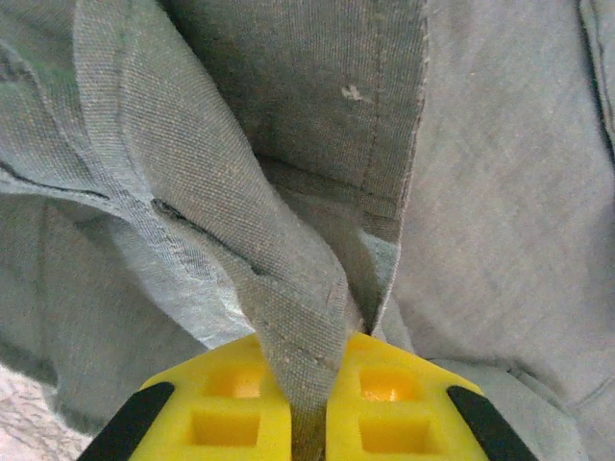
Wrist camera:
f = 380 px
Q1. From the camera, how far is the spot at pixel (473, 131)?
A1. 15.5 cm.

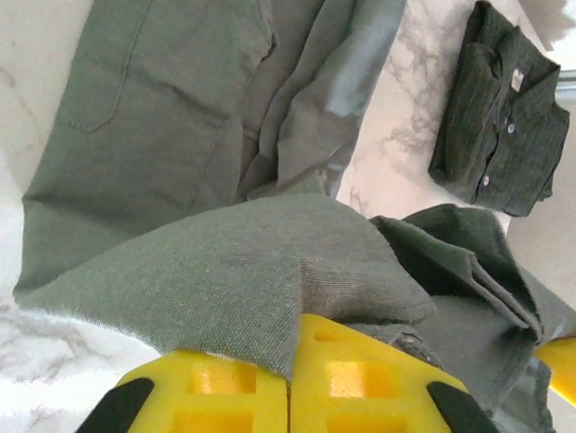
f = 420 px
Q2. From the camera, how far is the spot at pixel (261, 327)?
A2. 7.5 cm.

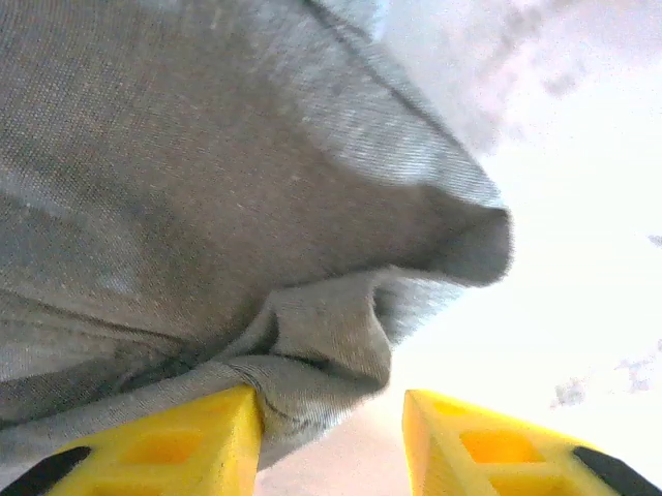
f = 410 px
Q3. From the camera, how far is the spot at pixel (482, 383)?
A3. 11.0 cm.

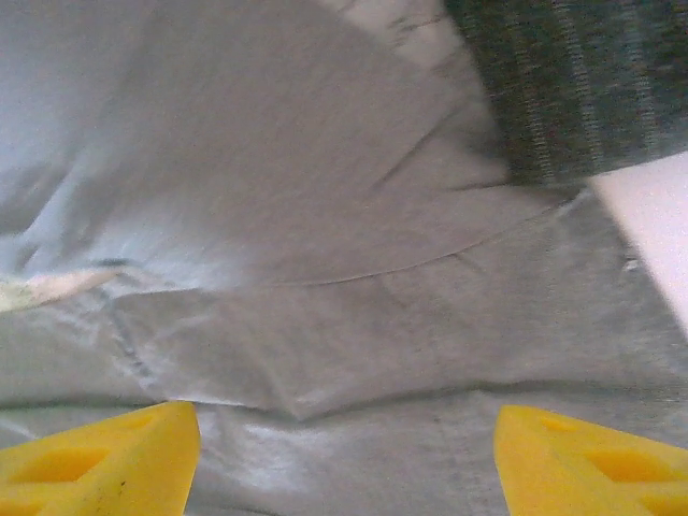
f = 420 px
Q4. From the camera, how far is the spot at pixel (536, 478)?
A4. 7.4 cm.

